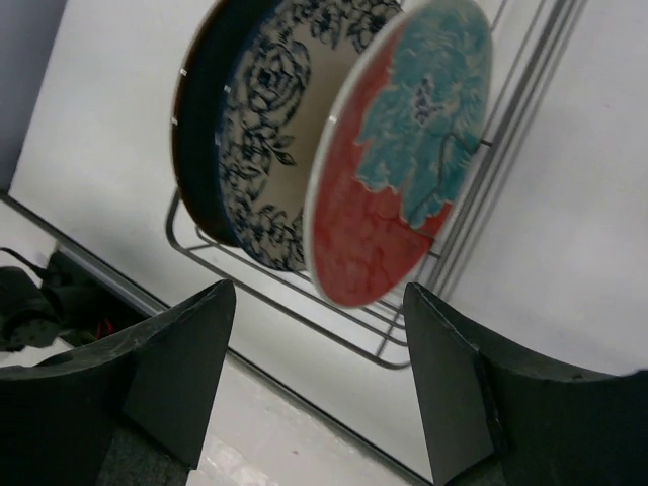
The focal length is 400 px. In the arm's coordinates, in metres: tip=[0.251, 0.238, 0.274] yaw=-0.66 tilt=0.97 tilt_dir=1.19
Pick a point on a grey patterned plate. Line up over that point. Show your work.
Grey patterned plate: pixel (294, 66)
Going straight down, the gripper lands at: (428, 270)
Gap right in the image ~ -0.056 m
Gap up in the image ~ 0.135 m
Image right, in the arm's axes = (cos(yaw), sin(yaw)) = (cos(-0.66), sin(-0.66)) = (0.790, -0.613)
Image up, in the arm's axes = (-sin(yaw), cos(yaw)) = (0.613, 0.790)
Move = gap right * image right + gap up * image up = -0.056 * (0.790, -0.613) + 0.135 * (0.613, 0.790) = (0.039, 0.141) m
New position = tip + move = (0.251, 0.238) + (0.039, 0.141) = (0.290, 0.379) m
Length of the move = sqrt(0.039**2 + 0.141**2) = 0.146 m
Already lined up (within 0.02 m)? 0.146 >= 0.02, so no
